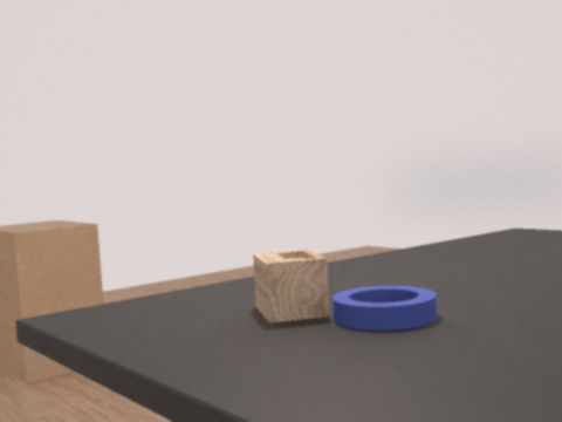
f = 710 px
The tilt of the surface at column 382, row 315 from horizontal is 90 deg.
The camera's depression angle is 4 deg.
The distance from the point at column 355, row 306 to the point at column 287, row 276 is 9.0 cm.
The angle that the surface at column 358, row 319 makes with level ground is 90 deg.
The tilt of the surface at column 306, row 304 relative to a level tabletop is 90 deg.
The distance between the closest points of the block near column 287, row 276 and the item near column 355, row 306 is 0.6 cm.
